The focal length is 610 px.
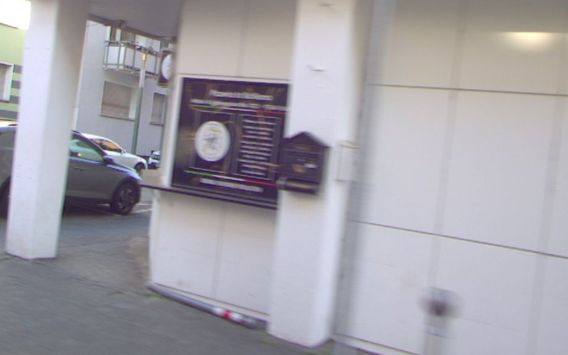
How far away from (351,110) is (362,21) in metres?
0.73

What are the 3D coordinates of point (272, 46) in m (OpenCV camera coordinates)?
(-0.12, -1.20, 5.76)

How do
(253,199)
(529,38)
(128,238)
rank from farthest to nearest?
(128,238) > (253,199) > (529,38)

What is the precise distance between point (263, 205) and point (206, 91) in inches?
50.1

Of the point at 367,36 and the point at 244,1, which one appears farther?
the point at 244,1

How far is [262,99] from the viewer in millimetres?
5785

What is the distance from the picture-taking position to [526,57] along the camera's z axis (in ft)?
15.8

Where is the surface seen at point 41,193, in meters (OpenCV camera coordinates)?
(-2.70, 0.17, 6.66)

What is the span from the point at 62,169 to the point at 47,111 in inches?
27.0

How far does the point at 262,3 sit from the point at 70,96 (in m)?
2.55

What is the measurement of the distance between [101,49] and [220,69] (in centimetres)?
1901

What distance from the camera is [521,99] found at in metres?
4.83

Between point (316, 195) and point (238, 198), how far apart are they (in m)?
1.13

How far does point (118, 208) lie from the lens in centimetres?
1155

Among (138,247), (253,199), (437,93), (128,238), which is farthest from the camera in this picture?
(128,238)

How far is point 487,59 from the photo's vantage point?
4.94 metres

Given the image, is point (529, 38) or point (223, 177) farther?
point (223, 177)

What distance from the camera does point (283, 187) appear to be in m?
5.15

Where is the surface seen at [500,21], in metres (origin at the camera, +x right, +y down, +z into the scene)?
(1.71, -1.19, 4.90)

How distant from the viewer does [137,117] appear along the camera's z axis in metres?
22.9

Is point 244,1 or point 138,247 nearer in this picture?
point 244,1

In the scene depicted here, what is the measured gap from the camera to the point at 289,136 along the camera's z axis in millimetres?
5227

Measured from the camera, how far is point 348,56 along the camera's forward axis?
5.01 metres
